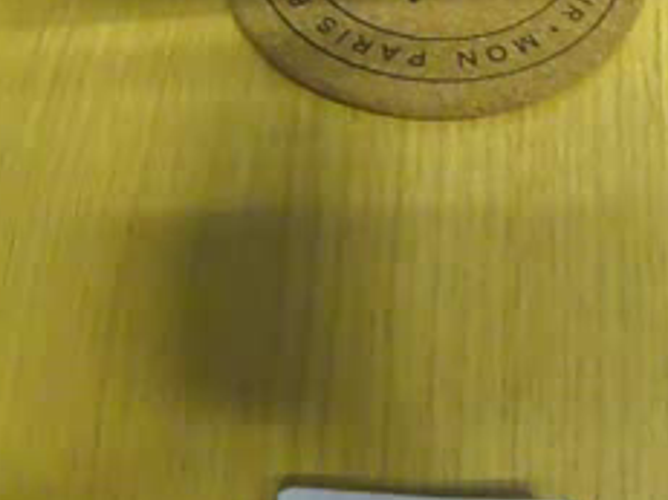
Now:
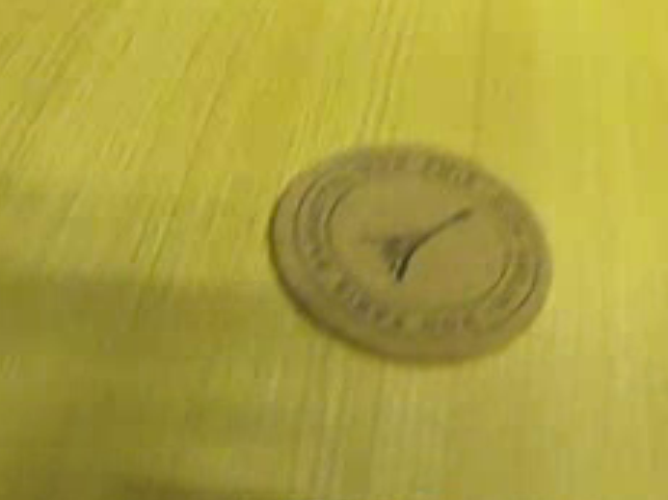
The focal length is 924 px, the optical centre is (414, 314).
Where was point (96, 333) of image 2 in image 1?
out of view
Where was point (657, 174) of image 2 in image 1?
out of view
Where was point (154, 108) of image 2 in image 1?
out of view
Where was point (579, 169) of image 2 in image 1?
out of view
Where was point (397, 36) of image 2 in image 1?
out of view
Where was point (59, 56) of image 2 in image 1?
out of view
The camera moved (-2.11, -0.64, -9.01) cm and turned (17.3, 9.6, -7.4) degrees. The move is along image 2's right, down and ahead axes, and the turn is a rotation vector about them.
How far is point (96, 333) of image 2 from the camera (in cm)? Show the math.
Match in image 1: out of view, so can't triangulate
Estimated depth ≈ 25.5 cm
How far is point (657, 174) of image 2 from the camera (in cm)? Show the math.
Match in image 1: out of view, so can't triangulate
Estimated depth ≈ 35.1 cm
